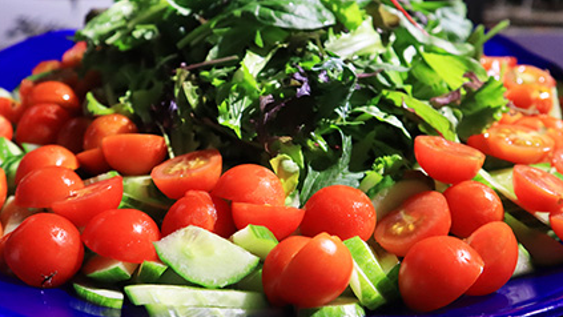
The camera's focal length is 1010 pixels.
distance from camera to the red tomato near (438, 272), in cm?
The camera is 34.8 centimeters from the red tomato near (438, 272).
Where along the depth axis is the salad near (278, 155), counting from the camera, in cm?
The camera is 42.5 centimeters from the salad near (278, 155).
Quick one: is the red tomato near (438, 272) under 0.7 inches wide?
no
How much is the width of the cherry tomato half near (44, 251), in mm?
Looks like 27 millimeters.
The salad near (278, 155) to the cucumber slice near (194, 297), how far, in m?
roughly 0.088 meters
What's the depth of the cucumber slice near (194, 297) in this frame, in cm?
About 35.8 centimeters.
